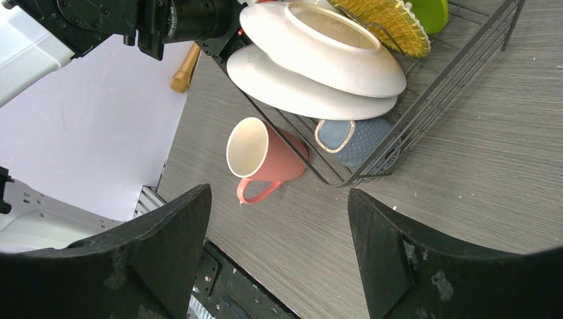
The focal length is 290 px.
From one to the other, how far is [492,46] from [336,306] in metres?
0.35

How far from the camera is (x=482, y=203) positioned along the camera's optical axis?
0.29 m

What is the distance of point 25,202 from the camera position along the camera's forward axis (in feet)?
1.10

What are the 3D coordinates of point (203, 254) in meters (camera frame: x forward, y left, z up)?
(0.555, 0.154, -0.183)

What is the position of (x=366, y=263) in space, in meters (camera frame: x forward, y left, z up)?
(0.116, -0.034, -0.042)

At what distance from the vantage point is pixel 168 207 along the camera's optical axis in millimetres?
108

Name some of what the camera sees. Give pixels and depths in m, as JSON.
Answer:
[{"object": "leaning plate", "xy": [286, 89], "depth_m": 0.257}]

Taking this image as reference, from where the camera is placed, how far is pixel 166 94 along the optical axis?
0.78 m

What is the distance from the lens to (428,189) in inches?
12.65

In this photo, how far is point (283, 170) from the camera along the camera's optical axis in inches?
15.62

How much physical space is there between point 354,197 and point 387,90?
17.6 cm

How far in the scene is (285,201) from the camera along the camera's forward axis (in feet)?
1.49

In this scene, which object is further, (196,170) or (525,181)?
(196,170)

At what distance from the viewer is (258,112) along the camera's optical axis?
1.765ft

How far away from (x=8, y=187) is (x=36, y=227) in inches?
2.19

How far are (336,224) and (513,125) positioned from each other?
224mm

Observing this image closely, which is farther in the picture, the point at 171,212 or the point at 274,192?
the point at 274,192
